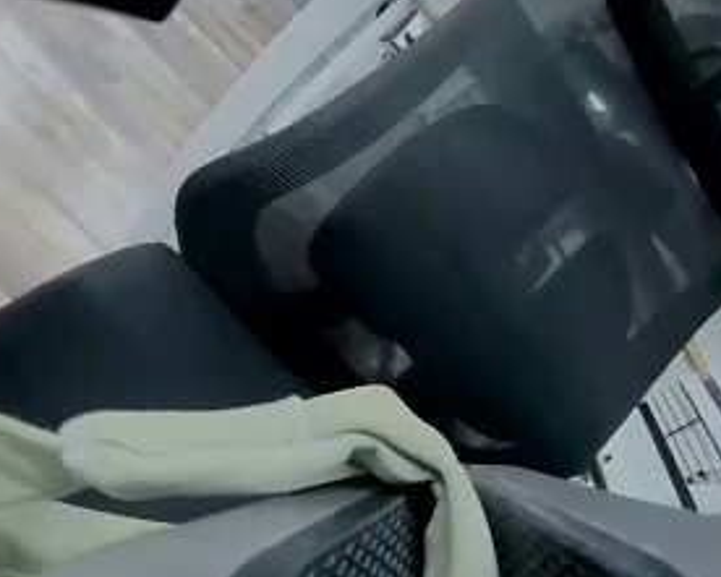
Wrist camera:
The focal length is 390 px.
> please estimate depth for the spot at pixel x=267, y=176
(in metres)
Looks like 0.293 m.
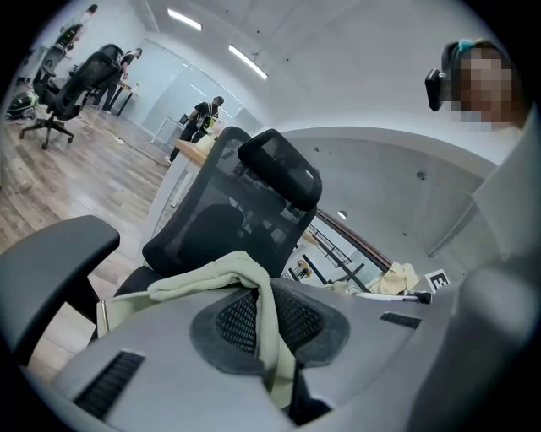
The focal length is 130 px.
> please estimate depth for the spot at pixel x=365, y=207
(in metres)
Looks like 4.321 m.
